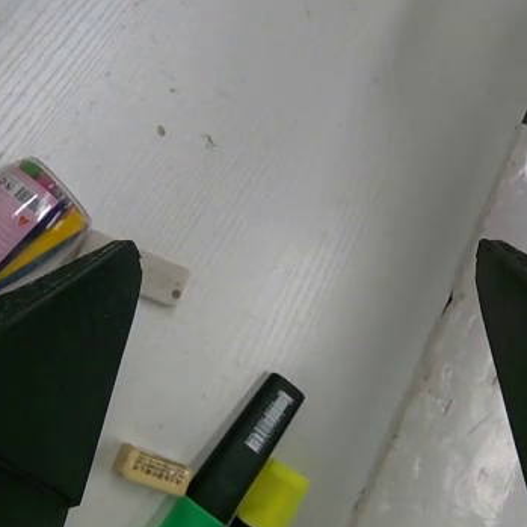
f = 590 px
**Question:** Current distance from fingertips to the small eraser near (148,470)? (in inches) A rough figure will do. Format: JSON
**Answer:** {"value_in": 7}

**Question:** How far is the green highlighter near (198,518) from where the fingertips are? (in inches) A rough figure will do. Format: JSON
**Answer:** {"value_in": 8}

